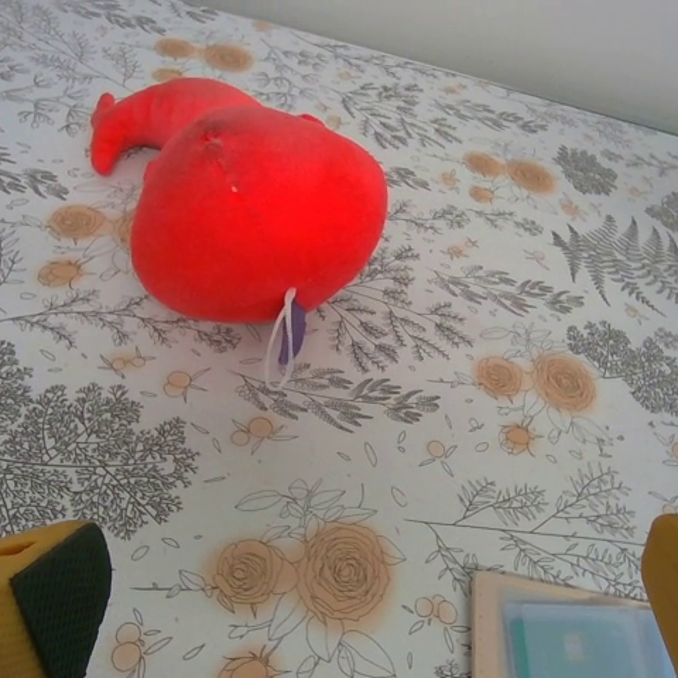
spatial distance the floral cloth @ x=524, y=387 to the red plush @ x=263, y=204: 18.4 cm
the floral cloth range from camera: 32.3 cm
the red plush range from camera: 23.2 cm
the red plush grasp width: 11.6 cm
